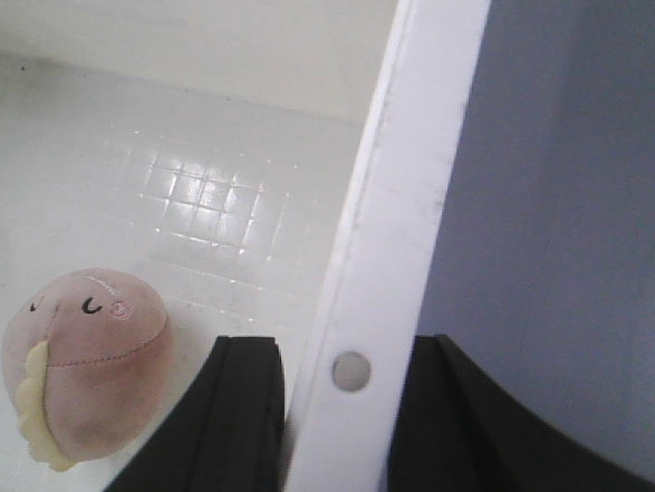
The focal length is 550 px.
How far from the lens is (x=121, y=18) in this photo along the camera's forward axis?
0.318 m

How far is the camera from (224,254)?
1.027 ft

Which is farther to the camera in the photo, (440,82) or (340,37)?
(340,37)

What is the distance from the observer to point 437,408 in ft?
0.305

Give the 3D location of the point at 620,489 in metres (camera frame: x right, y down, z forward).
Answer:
(0.035, 0.029, 0.067)

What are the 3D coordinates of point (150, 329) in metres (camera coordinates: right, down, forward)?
(-0.089, 0.042, 0.280)

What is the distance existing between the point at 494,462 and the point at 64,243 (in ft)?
0.954

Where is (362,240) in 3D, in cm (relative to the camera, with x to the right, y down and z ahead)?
(0.6, -0.1, 9.0)

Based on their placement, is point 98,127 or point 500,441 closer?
point 500,441

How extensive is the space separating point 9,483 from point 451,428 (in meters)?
0.325

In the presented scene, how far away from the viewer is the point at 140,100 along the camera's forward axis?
1.082 ft

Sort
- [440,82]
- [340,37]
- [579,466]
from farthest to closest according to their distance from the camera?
[340,37] → [440,82] → [579,466]

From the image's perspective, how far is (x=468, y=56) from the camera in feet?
0.320

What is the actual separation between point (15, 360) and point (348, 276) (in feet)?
0.808

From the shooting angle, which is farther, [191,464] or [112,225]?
[112,225]

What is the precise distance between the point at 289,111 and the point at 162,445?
0.241m

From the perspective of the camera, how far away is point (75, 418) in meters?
0.271

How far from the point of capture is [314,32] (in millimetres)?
274

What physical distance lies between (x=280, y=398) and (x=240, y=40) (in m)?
0.243

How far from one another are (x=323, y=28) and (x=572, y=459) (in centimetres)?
23.9

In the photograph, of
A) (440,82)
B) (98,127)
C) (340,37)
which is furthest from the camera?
(98,127)

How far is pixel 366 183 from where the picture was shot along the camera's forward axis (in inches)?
3.60

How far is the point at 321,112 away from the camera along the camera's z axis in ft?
0.959
